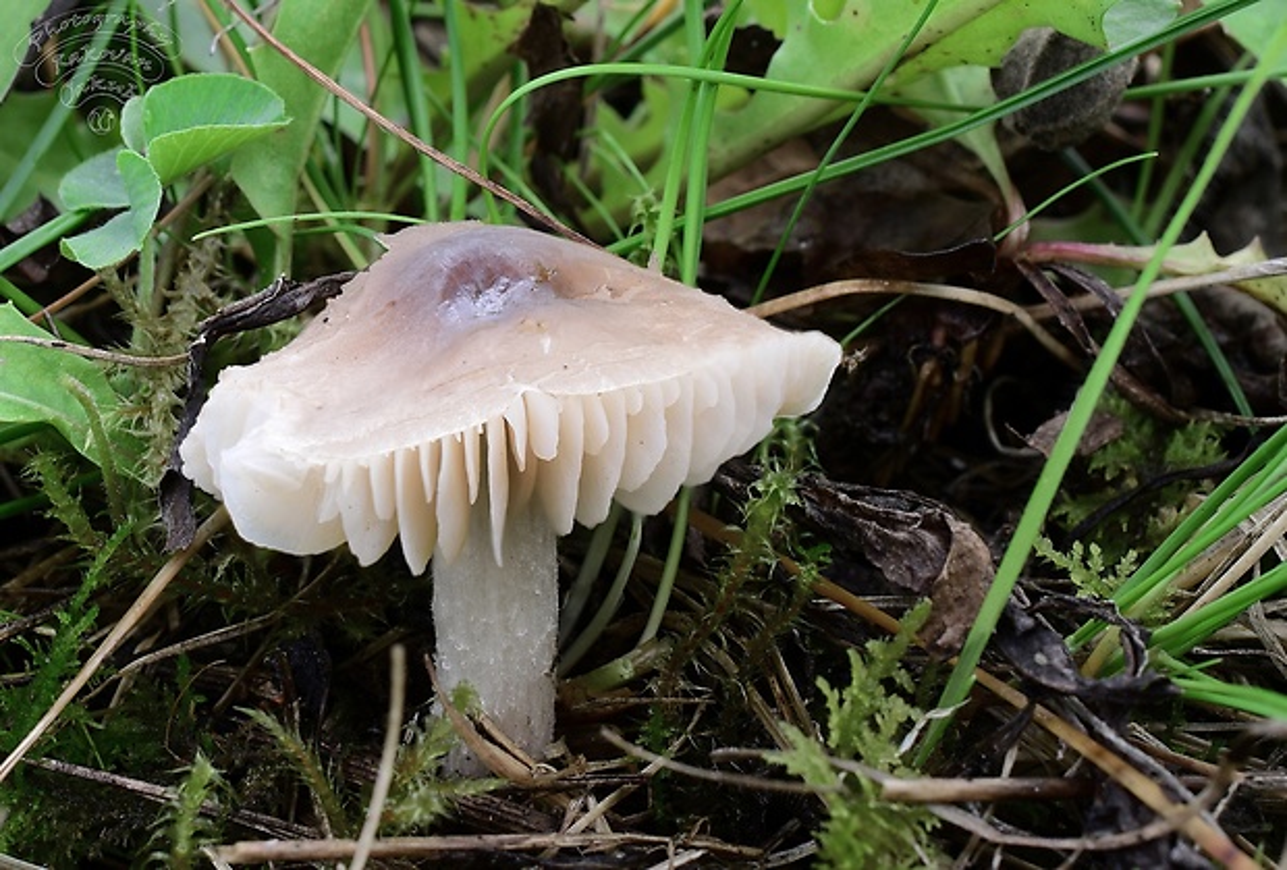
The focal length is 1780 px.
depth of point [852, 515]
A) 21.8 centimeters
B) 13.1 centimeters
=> B
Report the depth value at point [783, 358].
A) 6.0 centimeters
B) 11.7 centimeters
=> B
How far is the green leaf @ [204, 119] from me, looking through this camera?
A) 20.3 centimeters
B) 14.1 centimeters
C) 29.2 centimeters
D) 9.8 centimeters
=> B
